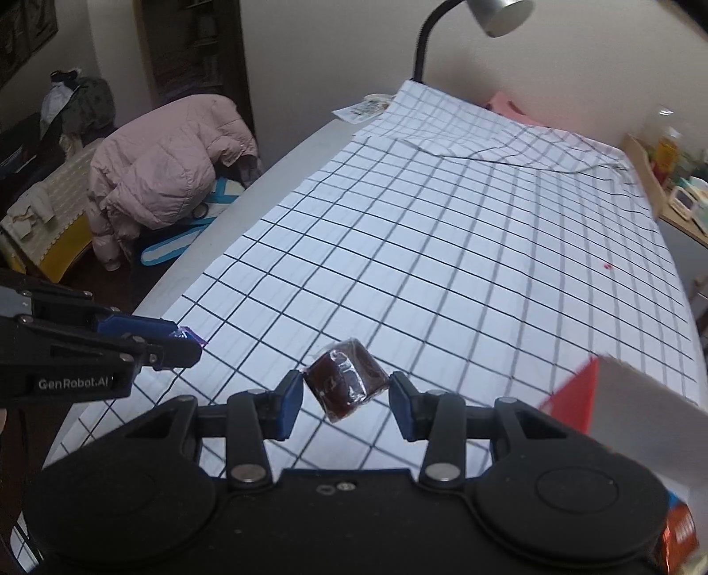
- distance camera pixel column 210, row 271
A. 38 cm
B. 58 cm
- A
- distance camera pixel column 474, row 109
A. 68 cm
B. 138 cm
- A
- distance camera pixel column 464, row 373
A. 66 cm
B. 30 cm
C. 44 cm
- B
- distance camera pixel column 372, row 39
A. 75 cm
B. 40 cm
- A
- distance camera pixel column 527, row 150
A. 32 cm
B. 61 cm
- B
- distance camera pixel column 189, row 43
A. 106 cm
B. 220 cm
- B
